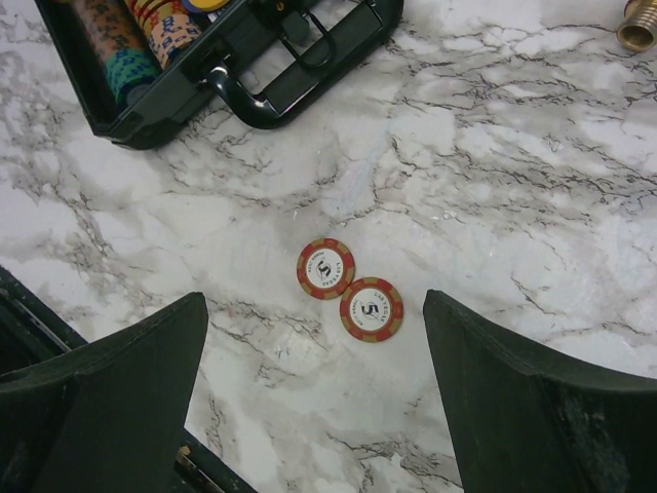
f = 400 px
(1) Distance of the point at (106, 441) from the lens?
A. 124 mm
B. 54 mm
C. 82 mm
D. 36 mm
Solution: C
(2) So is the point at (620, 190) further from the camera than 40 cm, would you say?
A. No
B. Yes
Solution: A
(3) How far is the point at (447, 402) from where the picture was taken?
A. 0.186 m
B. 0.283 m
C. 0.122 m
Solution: C
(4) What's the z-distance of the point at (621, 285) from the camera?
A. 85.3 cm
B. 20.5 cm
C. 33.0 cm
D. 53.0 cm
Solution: B
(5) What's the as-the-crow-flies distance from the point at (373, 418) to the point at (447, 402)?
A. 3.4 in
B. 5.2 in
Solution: B
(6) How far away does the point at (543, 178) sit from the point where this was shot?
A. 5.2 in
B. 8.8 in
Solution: B
